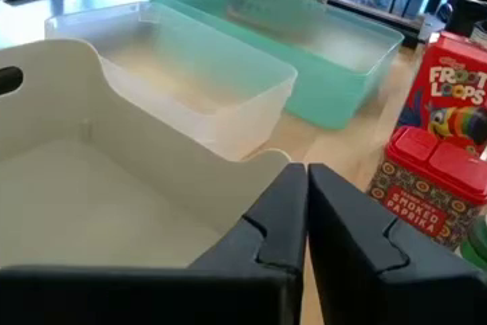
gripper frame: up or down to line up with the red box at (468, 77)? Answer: Down
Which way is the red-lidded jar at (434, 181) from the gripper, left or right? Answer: Right
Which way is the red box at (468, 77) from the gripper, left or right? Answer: Right
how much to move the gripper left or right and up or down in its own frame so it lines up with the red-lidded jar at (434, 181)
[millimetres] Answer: Right: 91 millimetres and down: 74 millimetres
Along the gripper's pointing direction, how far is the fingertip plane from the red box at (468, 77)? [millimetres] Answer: 228 millimetres
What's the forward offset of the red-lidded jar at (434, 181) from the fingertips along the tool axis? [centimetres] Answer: 13.0 centimetres
